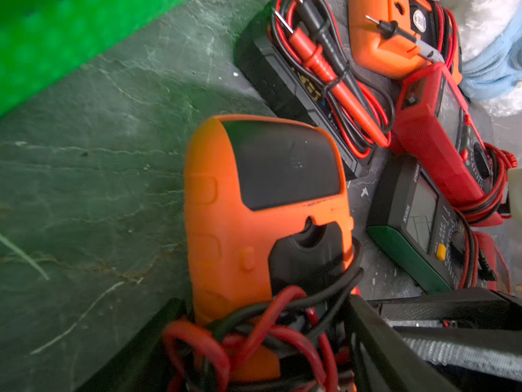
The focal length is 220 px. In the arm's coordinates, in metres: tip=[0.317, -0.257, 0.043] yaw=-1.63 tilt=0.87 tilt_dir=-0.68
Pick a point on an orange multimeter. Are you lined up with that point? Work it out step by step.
Orange multimeter: at (268, 219)
Going straight down, the gripper lands at: (265, 311)
Error right in the image ≈ -0.016 m
Error up in the image ≈ 0.035 m
Image right, in the arm's axes = (cos(yaw), sin(yaw)) = (cos(-1.63), sin(-1.63)) = (-0.059, -0.998)
Image up, in the arm's axes = (-sin(yaw), cos(yaw)) = (0.998, -0.059)
Move = error right * image right + error up * image up = -0.016 * (-0.059, -0.998) + 0.035 * (0.998, -0.059) = (0.036, 0.014) m
Target = tip + move = (0.317, -0.257) + (0.036, 0.014) = (0.353, -0.243) m
Length of the move = sqrt(0.036^2 + 0.014^2) = 0.039 m
Lined up (within 0.02 m)? 0.039 >= 0.02, so no
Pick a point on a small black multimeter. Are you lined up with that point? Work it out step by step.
Small black multimeter: at (416, 227)
Going straight down, the gripper lands at: (265, 311)
Error right in the image ≈ 0.143 m
Error up in the image ≈ 0.036 m
Image right, in the arm's axes = (cos(yaw), sin(yaw)) = (cos(-1.63), sin(-1.63)) = (-0.059, -0.998)
Image up, in the arm's axes = (-sin(yaw), cos(yaw)) = (0.998, -0.059)
Move = error right * image right + error up * image up = 0.143 * (-0.059, -0.998) + 0.036 * (0.998, -0.059) = (0.027, -0.145) m
Target = tip + move = (0.317, -0.257) + (0.027, -0.145) = (0.344, -0.402) m
Length of the move = sqrt(0.027^2 + (-0.145)^2) = 0.147 m
Lined up (within 0.02 m)? 0.147 >= 0.02, so no
